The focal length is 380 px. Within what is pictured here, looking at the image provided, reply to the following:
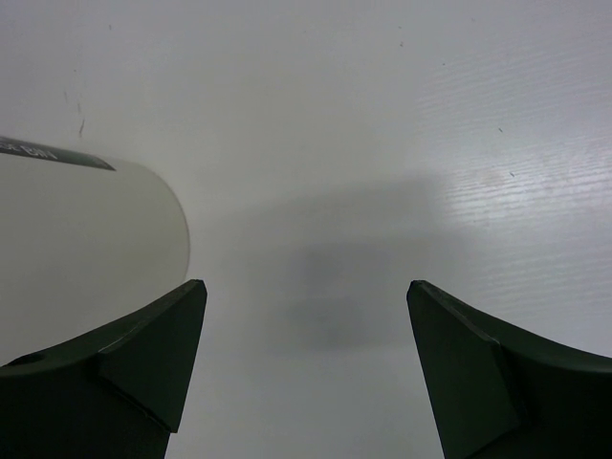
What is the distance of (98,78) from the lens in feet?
1.192

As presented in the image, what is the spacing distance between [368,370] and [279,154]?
192 millimetres

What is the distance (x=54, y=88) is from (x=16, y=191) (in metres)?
0.243

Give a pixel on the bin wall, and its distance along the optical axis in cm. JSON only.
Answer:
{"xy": [86, 229], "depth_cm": 23.7}

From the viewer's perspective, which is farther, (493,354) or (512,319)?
(512,319)

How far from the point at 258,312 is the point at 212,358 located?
0.223 feet

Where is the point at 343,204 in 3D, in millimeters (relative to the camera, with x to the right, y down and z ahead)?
(25, -24, 301)

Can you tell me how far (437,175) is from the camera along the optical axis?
0.918 feet

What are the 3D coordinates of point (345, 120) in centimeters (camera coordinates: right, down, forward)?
(2.6, -8.9, 29.6)

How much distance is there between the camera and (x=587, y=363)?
0.066 meters

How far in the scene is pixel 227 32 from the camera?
32.0 cm

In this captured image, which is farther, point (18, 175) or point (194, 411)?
point (194, 411)

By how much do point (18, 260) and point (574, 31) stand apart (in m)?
0.364

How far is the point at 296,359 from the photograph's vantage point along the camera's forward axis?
32.4 cm

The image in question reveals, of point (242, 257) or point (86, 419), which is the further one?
point (242, 257)

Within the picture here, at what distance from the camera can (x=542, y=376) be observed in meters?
0.063

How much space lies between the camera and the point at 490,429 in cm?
8.2

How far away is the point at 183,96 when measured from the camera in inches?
13.27
